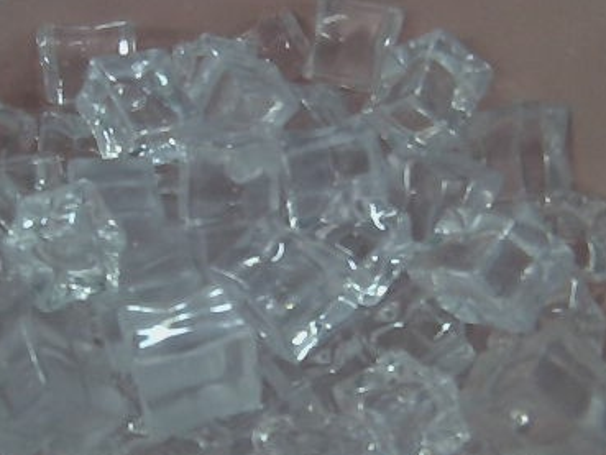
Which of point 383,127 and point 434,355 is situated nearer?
point 434,355

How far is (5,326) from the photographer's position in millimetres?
151

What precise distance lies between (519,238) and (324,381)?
5.3 cm

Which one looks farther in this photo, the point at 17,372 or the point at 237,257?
the point at 237,257

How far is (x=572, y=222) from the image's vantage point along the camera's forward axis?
18.7 cm

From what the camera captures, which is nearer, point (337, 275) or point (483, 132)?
point (337, 275)

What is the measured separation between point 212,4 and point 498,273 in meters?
0.118

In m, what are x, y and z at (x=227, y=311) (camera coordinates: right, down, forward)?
(-0.016, 0.018, 0.158)

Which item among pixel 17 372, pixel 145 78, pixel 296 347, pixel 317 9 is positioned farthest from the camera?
pixel 317 9

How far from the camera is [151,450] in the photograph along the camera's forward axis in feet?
0.493

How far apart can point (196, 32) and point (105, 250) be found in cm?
9.4

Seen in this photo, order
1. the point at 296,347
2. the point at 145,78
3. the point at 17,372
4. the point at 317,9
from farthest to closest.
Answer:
1. the point at 317,9
2. the point at 145,78
3. the point at 296,347
4. the point at 17,372

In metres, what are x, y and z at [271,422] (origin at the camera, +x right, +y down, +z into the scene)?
(-0.006, 0.040, 0.156)

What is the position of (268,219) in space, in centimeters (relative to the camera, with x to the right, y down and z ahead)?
(-0.8, -0.2, 18.1)

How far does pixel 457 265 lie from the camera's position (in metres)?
0.173

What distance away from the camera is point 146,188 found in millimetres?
179

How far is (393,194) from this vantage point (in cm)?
18.8

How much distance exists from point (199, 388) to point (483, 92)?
0.359ft

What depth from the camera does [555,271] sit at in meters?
0.173

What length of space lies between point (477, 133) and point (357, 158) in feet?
0.107

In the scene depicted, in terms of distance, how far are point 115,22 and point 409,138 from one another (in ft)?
0.305

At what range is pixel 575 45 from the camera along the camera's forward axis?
19.6 centimetres

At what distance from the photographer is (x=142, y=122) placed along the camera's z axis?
192 millimetres
